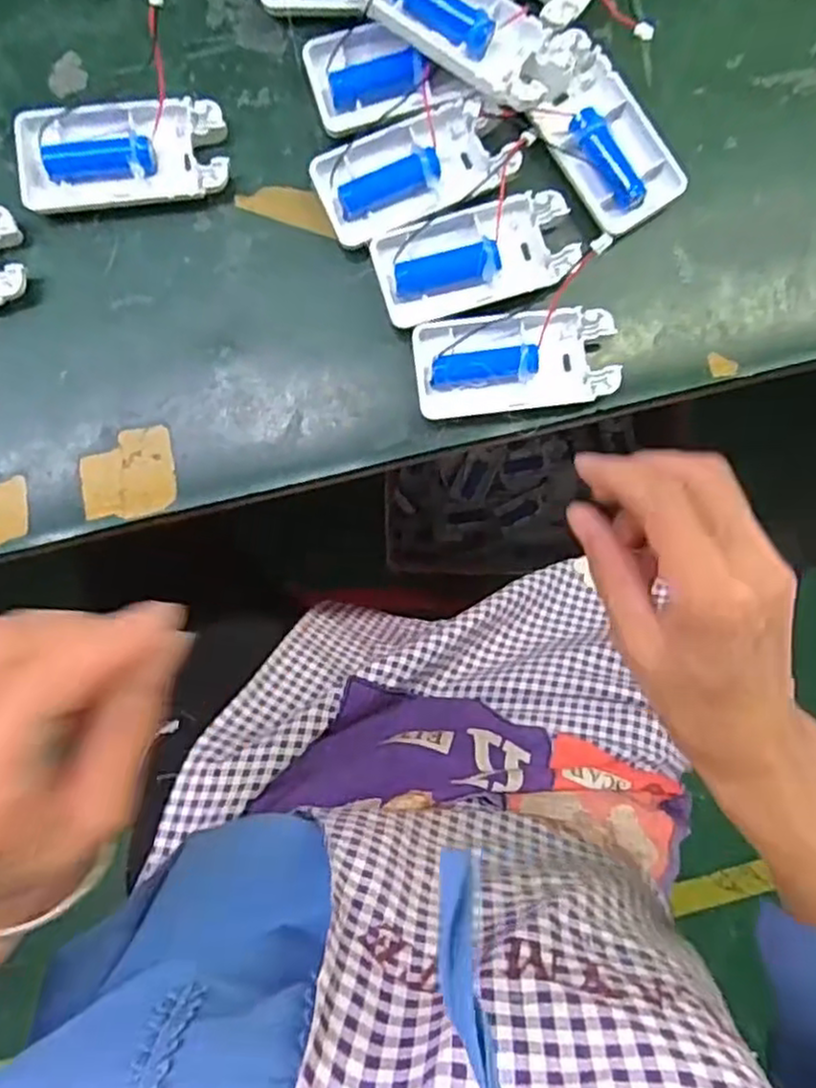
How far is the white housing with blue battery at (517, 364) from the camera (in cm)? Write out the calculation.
Edge pixels: (417, 391), (622, 367)
True span ≈ 9.9 cm
Span in the image = √((622 − 417)² + (391 − 367)²) = 206 px
Focal length ≈ 700 px
Distance from the camera = focal length × true span / span in the image = 700 × 9.9 / 206 = 33.6 cm
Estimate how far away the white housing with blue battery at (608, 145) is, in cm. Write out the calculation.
Edge pixels: (548, 42), (661, 211)
True span ≈ 9.7 cm
Span in the image = √((661 − 548)² + (211 − 42)²) = 203 px
Distance from the camera = focal length × true span / span in the image = 700 × 9.7 / 203 = 33.4 cm
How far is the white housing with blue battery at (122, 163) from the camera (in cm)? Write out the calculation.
Edge pixels: (16, 158), (226, 138)
True span ≈ 9.8 cm
Span in the image = √((226 − 16)² + (158 − 138)²) = 211 px
Distance from the camera = focal length × true span / span in the image = 700 × 9.8 / 211 = 32.5 cm
